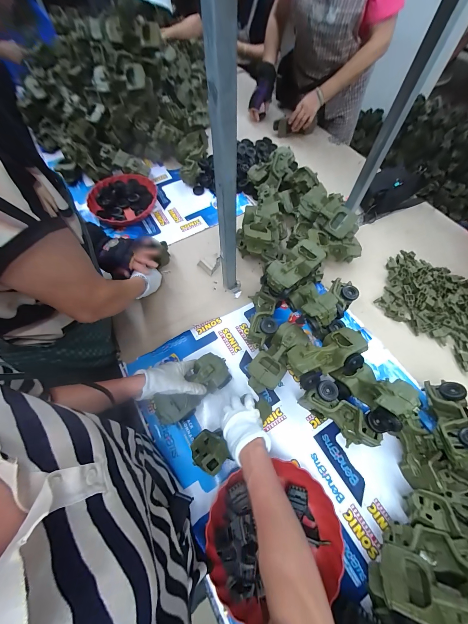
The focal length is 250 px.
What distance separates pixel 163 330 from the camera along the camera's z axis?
2.312ft

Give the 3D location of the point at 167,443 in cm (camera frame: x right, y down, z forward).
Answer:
(-15.1, 29.9, 56.7)

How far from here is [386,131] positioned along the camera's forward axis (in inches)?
23.52

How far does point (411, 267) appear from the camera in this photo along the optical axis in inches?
30.07

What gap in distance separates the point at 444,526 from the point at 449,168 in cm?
226.7

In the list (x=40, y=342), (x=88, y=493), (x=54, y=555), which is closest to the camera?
(x=54, y=555)

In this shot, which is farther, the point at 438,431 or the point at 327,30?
the point at 327,30

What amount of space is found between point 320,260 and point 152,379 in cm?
49.6

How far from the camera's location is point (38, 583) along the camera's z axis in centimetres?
15.3

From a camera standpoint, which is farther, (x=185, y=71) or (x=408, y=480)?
(x=185, y=71)

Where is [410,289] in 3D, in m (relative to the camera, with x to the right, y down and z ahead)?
(0.510, -0.065, 0.719)

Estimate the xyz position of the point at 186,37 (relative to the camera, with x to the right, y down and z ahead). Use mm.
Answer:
(-277, -1619, 1466)

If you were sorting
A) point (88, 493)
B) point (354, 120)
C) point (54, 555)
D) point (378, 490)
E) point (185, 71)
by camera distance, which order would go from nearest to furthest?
point (54, 555) < point (88, 493) < point (378, 490) < point (185, 71) < point (354, 120)

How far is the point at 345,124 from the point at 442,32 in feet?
2.76

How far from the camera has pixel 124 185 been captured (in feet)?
2.95

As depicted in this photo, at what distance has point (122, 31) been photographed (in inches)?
32.41

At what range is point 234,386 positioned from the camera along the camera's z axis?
2.018 feet

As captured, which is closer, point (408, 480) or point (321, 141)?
point (408, 480)

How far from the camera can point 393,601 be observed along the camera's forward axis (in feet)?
1.16

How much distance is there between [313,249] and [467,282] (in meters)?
0.50

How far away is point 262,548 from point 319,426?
12.94 inches

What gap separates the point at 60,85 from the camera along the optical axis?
0.98 meters

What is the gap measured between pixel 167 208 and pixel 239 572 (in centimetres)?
99.2
